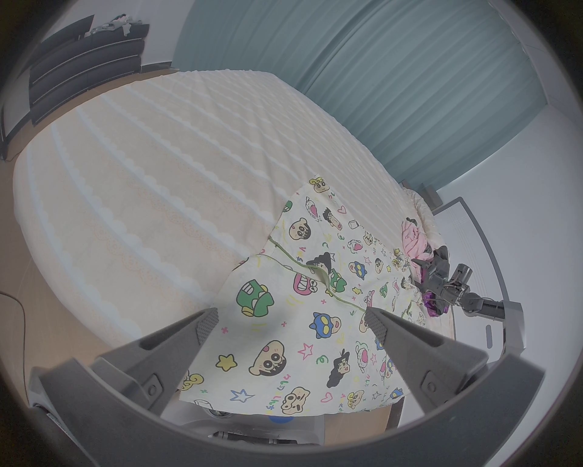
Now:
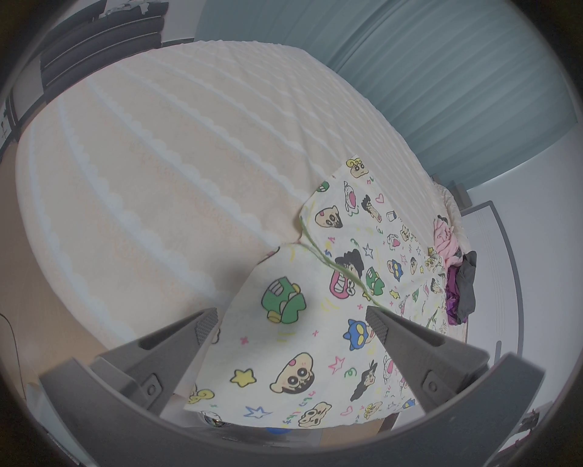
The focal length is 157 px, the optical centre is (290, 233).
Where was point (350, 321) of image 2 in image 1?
[315, 314]
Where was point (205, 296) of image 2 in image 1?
[194, 296]
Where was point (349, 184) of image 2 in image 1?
[310, 199]
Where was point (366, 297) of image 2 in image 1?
[328, 293]
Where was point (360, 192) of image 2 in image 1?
[321, 205]
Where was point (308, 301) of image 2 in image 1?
[275, 298]
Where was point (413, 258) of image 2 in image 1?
[378, 259]
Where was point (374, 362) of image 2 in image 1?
[346, 351]
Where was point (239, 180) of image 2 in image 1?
[215, 207]
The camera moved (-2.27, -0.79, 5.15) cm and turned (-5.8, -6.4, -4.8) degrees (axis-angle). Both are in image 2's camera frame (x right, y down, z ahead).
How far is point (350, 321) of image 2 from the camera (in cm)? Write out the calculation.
In image 1: (315, 314)
Lens distortion: too large to triangulate
Depth by eye ≈ 17.5 cm
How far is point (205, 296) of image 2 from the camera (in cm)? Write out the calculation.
In image 1: (194, 296)
Lens distortion: too large to triangulate
Depth by eye ≈ 12.0 cm
